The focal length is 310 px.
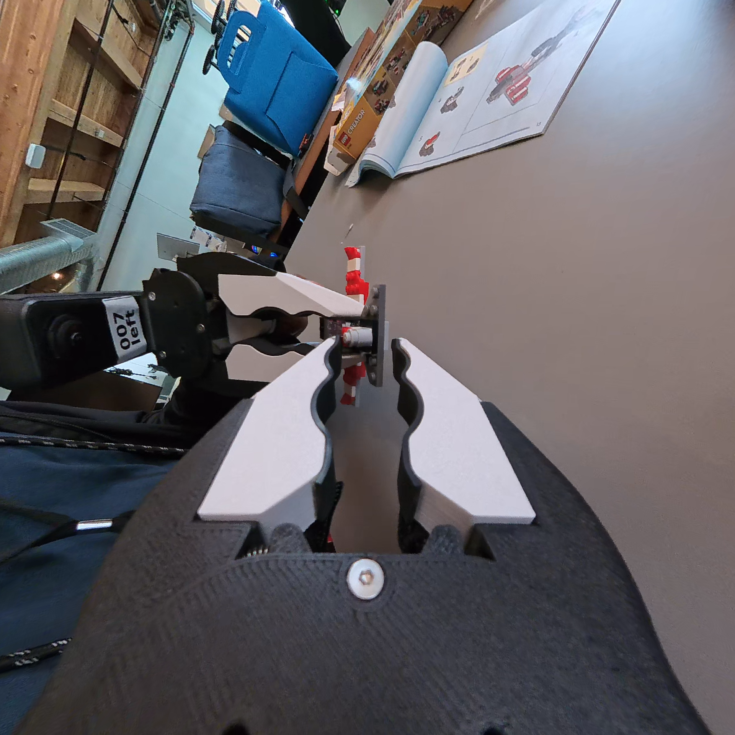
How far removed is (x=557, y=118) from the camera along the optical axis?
0.630 ft

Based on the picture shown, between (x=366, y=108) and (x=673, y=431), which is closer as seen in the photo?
(x=673, y=431)

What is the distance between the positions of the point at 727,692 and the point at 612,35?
300 mm

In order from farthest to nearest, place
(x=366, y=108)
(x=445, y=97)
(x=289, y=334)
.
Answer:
(x=366, y=108) → (x=445, y=97) → (x=289, y=334)

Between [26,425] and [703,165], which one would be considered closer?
[703,165]

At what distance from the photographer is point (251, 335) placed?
0.220 m

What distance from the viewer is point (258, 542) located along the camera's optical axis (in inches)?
2.50

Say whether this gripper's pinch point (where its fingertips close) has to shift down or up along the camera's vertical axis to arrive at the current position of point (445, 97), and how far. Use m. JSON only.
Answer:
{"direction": "up", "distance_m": 0.264}

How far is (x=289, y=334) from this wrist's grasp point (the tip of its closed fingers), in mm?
107

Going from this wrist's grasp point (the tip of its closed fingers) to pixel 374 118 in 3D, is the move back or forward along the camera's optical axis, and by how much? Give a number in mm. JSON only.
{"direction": "forward", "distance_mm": 305}

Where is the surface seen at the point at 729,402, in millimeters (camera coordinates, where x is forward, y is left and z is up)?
(96, -112, -11)

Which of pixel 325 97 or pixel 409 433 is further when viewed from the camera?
pixel 325 97

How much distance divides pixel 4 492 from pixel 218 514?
0.269 meters

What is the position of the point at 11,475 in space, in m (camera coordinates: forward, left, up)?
(0.217, 0.250, -0.076)

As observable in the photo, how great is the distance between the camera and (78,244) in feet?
14.801

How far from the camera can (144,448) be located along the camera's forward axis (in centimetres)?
27.3

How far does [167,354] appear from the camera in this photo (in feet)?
0.711

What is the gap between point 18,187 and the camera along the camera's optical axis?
3394 millimetres

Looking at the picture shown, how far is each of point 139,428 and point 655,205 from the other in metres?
0.398

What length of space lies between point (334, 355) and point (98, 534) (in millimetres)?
236

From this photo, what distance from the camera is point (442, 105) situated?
0.316m

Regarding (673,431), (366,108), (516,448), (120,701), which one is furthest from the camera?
(366,108)

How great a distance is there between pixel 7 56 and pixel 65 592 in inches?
208.16

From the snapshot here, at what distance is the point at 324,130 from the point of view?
989 mm

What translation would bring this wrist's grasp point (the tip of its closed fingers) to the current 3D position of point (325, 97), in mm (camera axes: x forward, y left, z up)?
(898, 143, 906)

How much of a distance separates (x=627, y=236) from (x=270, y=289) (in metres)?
0.180

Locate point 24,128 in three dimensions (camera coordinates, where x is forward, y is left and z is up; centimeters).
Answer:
(318.4, 354.0, 247.2)
